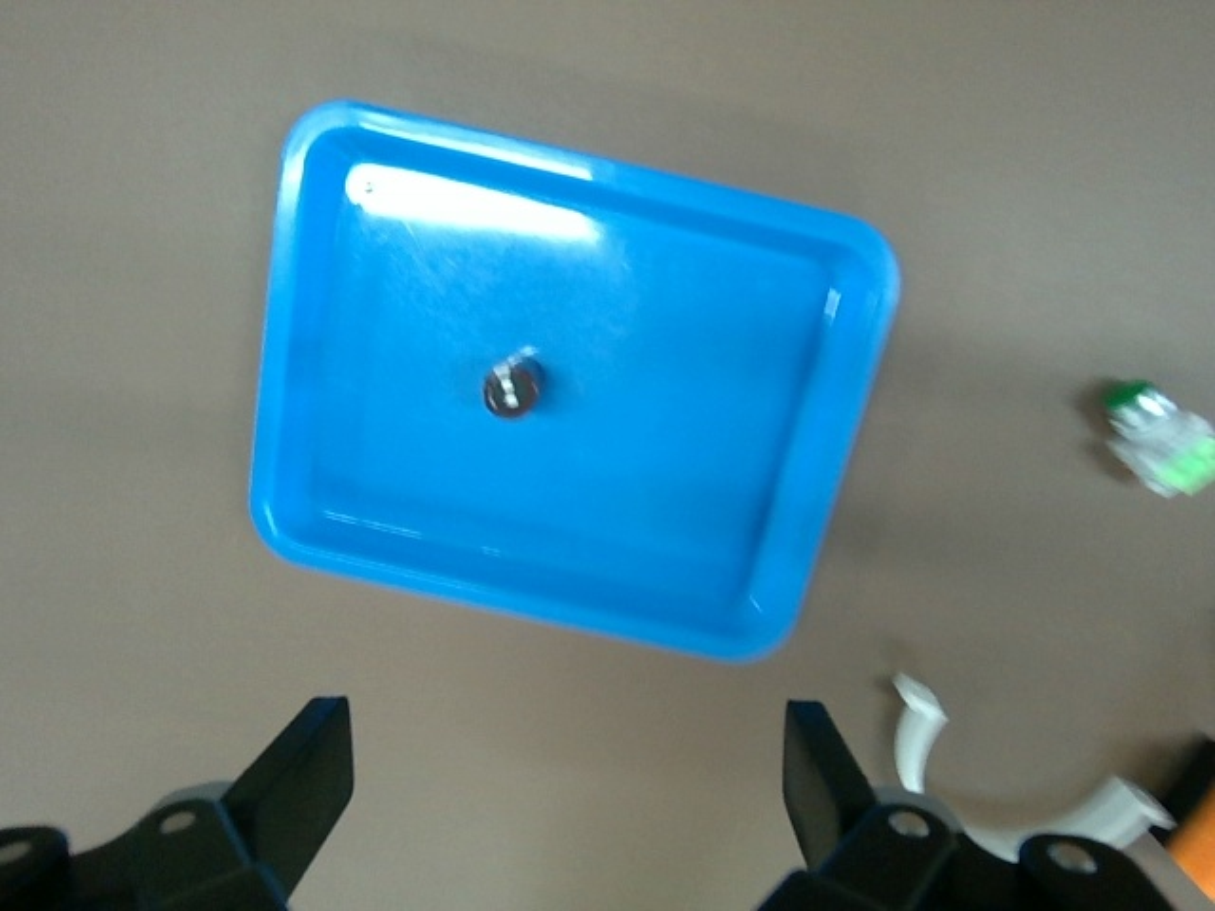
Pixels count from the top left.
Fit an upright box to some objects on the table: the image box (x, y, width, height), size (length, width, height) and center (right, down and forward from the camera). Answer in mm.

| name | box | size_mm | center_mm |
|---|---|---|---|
| blue plastic tray | [251, 102, 647, 557] | [332, 261, 32] | [-27, -31, 426] |

